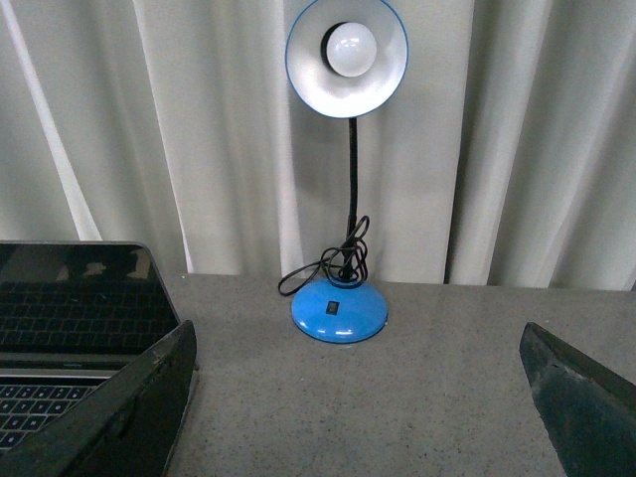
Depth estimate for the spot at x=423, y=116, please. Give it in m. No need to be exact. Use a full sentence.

The spot at x=423, y=116 is at a depth of 0.51 metres.

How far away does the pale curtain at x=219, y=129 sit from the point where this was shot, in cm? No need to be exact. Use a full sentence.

The depth of the pale curtain at x=219, y=129 is 54 centimetres.

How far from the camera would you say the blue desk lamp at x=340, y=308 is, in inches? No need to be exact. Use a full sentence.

The blue desk lamp at x=340, y=308 is at a depth of 21 inches.

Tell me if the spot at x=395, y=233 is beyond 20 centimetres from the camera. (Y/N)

Y.

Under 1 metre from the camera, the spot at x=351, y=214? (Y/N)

Y.

